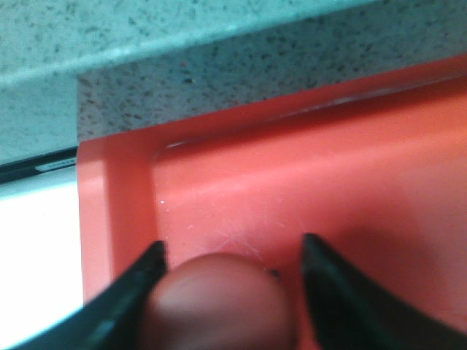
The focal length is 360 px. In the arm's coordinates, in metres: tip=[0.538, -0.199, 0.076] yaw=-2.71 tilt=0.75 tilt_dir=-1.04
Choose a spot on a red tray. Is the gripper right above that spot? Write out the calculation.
Red tray: pixel (367, 173)
Spot straight below the gripper: (240, 265)
Gap right in the image ≈ 0.057 m
Gap up in the image ≈ 0.044 m
Image right, in the arm's axes = (cos(yaw), sin(yaw)) = (cos(-2.71), sin(-2.71)) = (-0.908, -0.418)
Image up, in the arm's axes = (-sin(yaw), cos(yaw)) = (0.418, -0.908)
Move = gap right × image right + gap up × image up = 0.057 × (-0.908, -0.418) + 0.044 × (0.418, -0.908) = (-0.033, -0.064) m
New position = tip + move = (0.538, -0.199) + (-0.033, -0.064) = (0.505, -0.263) m
Distance to move = √((-0.033)² + (-0.064)²) = 0.072 m
Lined up (within 0.02 m)? 0.072 ≥ 0.02, so no
